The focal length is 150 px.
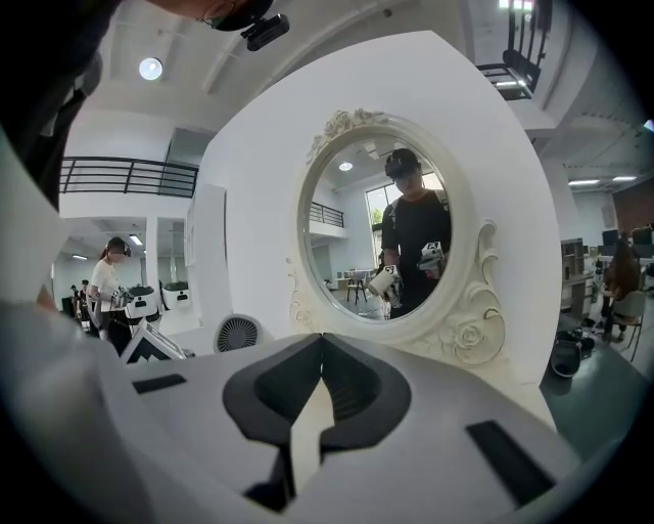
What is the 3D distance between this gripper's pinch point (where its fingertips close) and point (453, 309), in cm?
32.2

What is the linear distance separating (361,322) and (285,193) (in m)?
0.565

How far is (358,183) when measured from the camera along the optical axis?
44.8cm

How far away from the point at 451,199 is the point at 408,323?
29.9cm

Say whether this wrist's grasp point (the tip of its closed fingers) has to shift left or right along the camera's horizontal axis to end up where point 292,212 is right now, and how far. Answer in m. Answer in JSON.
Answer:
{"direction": "left", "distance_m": 0.118}

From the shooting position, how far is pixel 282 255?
0.630 meters

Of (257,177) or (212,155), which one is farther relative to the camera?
(212,155)

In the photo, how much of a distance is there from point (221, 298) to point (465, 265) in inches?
57.06

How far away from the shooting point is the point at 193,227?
3.274 ft

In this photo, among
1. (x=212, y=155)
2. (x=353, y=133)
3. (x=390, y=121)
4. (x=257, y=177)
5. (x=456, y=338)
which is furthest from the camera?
(x=212, y=155)

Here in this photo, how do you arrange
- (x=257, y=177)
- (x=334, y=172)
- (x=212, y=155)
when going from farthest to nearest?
1. (x=212, y=155)
2. (x=257, y=177)
3. (x=334, y=172)

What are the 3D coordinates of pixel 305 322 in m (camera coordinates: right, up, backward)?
(-0.081, -0.238, -0.542)

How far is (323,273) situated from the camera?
0.537 meters

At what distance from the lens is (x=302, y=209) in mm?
541

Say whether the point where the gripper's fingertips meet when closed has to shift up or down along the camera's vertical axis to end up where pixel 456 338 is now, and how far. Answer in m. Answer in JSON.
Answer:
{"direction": "down", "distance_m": 0.121}

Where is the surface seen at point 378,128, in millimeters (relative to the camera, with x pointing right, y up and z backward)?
(143, 359, -340)

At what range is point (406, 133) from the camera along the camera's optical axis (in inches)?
11.66

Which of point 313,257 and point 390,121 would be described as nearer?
point 390,121

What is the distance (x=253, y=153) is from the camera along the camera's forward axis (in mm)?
835

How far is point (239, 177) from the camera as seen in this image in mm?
974

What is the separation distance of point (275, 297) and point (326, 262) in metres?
0.325

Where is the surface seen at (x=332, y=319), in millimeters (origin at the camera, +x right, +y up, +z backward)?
(18, -192, -464)

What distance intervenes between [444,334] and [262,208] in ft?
2.837

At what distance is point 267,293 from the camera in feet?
2.379

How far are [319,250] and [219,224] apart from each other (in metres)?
1.079

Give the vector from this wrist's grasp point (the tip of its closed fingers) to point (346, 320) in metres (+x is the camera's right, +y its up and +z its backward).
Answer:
(0.067, -0.135, -0.338)
